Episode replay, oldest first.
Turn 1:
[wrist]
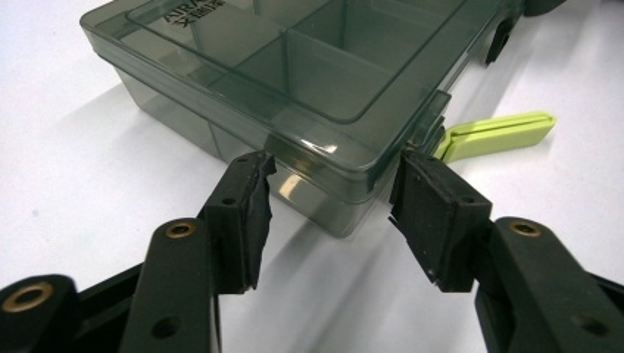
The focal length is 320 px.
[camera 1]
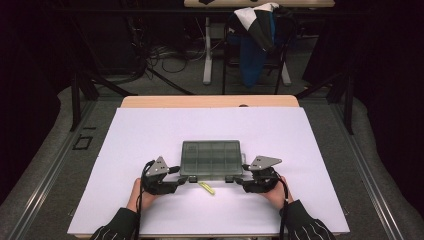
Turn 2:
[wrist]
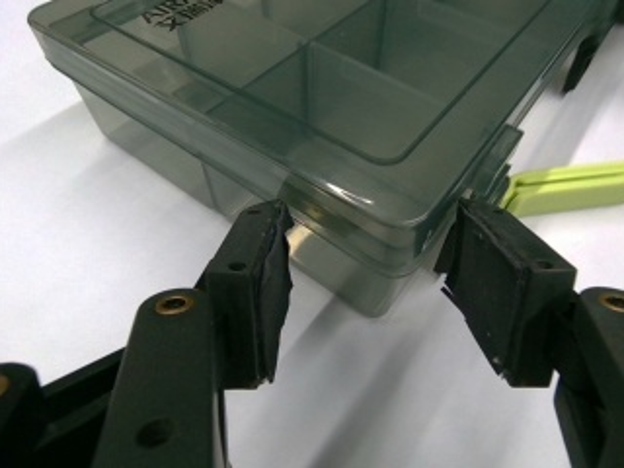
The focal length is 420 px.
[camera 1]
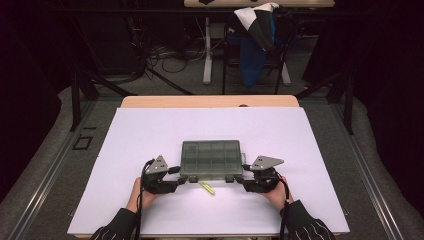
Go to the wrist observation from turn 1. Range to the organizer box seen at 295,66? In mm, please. 109mm
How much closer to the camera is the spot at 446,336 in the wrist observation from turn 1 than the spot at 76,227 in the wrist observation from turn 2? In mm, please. 41mm
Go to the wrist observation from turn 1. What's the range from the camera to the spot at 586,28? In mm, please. 218mm
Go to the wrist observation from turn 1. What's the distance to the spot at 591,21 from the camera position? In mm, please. 223mm
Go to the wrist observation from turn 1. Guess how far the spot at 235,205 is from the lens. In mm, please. 68mm
